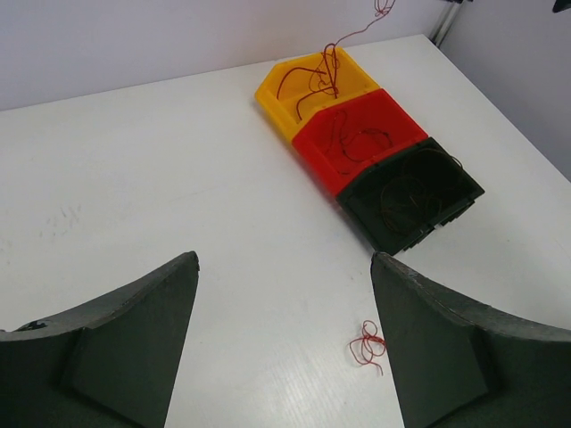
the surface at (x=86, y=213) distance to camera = 48.4 centimeters
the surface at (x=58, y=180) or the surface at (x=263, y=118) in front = The surface at (x=58, y=180)
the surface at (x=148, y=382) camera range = 9.8 centimeters
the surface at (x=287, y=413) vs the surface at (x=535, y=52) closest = The surface at (x=287, y=413)
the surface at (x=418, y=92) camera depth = 72.4 centimeters
